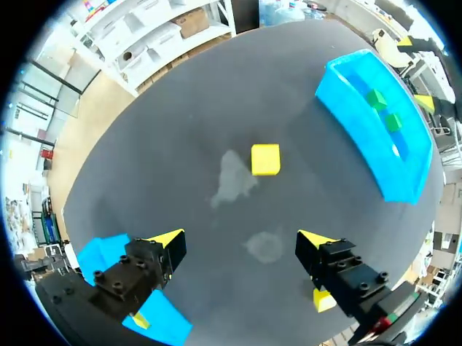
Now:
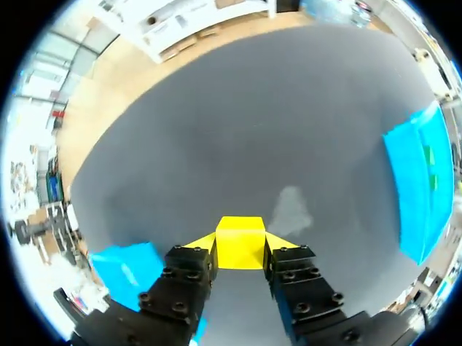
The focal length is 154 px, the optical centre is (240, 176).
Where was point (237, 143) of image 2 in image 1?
[184, 130]
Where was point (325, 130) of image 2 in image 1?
[252, 103]
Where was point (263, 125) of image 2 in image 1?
[201, 113]
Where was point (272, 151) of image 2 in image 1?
[210, 129]
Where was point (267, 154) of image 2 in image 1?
[206, 132]
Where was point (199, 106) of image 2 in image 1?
[157, 112]
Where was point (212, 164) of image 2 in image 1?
[168, 150]
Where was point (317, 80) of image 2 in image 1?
[242, 71]
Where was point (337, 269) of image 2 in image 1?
[311, 232]
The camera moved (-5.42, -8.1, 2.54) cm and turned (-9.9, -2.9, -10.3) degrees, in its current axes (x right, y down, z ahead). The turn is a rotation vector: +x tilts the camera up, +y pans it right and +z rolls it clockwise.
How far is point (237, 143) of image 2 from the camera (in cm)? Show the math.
Same point in image 1: (184, 130)
Lens distortion: too large to triangulate
Depth ≈ 17.7 cm
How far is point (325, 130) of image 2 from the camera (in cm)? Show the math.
Same point in image 1: (252, 103)
Lens distortion: too large to triangulate
Depth ≈ 16.2 cm
